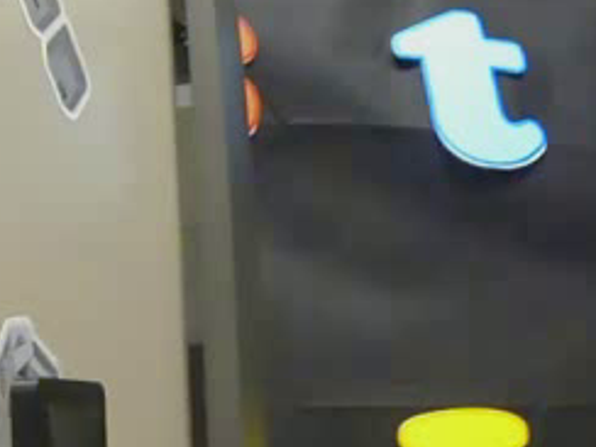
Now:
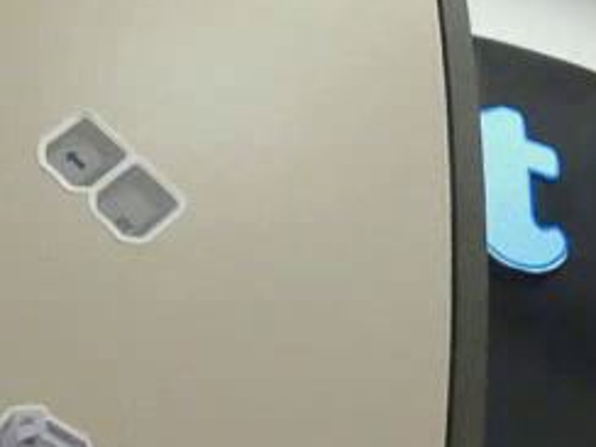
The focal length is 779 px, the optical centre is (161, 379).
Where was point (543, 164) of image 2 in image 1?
[507, 60]
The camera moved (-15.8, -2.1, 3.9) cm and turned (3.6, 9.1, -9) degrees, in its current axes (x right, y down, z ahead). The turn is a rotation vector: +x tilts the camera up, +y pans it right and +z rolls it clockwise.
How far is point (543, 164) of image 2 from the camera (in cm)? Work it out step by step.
In image 1: (507, 60)
Lens distortion: too large to triangulate
Depth ≈ 104.1 cm
